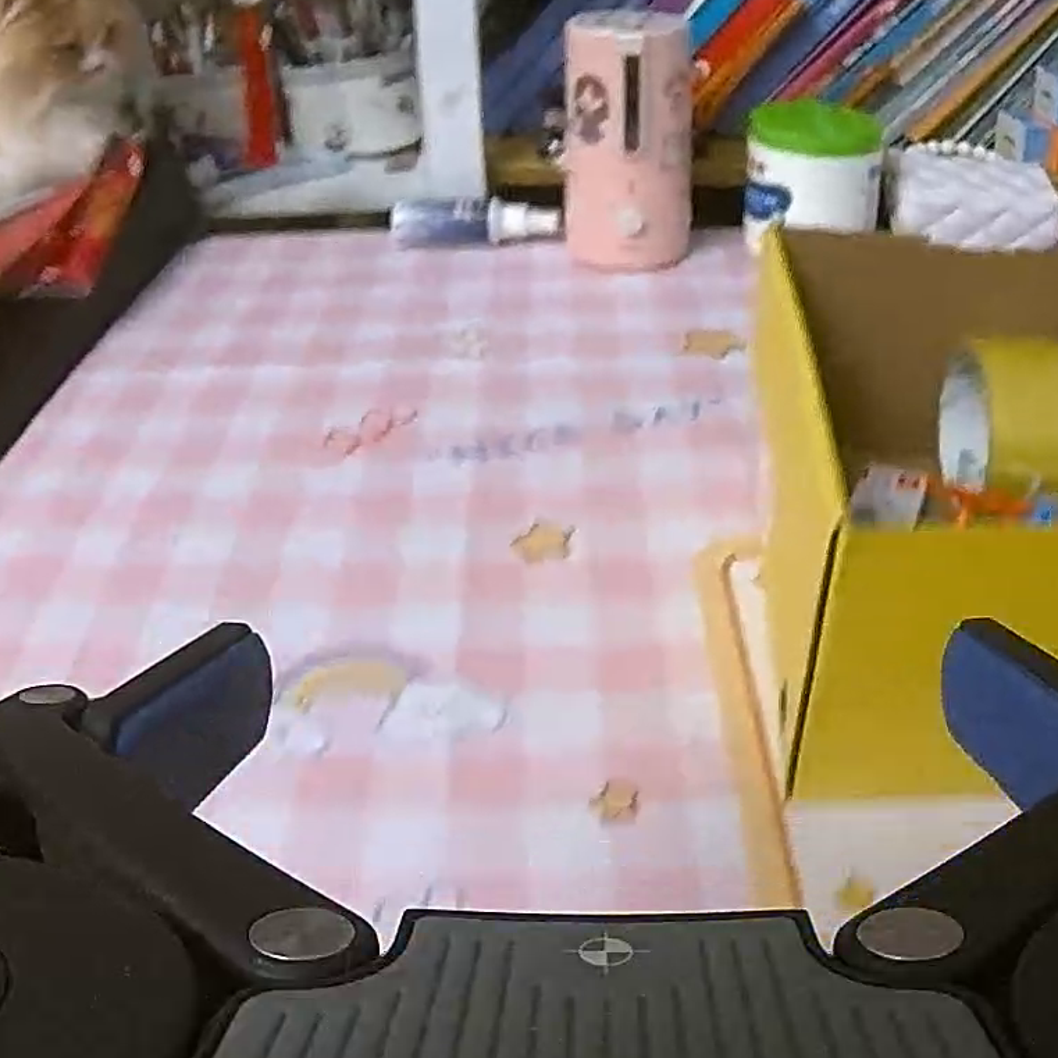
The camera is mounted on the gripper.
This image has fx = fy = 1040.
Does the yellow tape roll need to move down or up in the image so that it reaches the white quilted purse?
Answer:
up
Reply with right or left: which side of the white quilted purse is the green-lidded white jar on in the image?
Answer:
left
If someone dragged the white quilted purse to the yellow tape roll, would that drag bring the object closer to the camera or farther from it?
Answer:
closer
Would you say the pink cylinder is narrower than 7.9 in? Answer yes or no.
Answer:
yes
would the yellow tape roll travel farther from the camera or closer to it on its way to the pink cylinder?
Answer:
farther
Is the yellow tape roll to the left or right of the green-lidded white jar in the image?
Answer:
right
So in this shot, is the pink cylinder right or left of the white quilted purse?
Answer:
left
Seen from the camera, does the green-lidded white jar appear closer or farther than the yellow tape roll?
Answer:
farther
